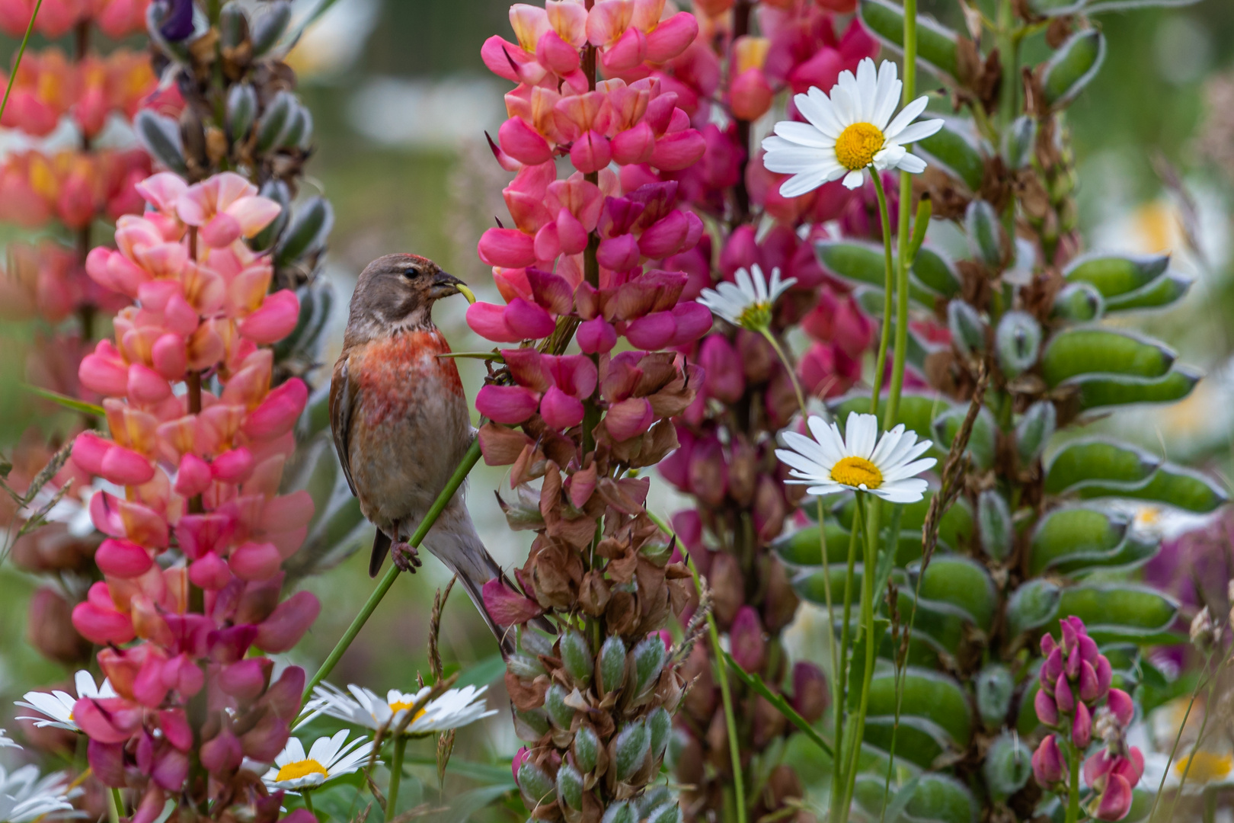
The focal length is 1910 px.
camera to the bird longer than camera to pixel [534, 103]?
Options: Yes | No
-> Yes
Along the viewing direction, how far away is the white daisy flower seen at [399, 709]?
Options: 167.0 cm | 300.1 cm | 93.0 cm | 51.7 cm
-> 51.7 cm
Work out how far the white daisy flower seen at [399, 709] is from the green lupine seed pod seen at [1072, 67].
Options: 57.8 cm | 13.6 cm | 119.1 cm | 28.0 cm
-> 28.0 cm
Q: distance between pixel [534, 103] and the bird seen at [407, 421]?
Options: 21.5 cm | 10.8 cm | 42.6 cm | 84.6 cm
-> 21.5 cm
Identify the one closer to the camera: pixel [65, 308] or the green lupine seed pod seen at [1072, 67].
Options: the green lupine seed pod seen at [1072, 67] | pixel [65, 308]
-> the green lupine seed pod seen at [1072, 67]
